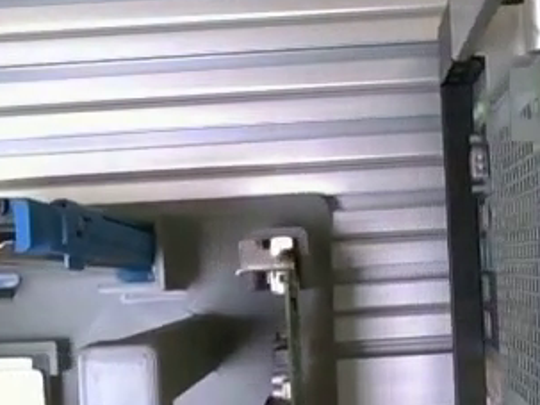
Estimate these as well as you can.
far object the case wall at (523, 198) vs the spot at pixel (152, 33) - the spot at pixel (152, 33)
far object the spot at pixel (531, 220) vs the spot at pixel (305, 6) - the spot at pixel (305, 6)
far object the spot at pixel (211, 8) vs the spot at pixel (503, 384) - the spot at pixel (211, 8)
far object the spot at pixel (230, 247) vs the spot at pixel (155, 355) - the spot at pixel (230, 247)
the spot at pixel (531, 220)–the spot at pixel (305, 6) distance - 8 inches
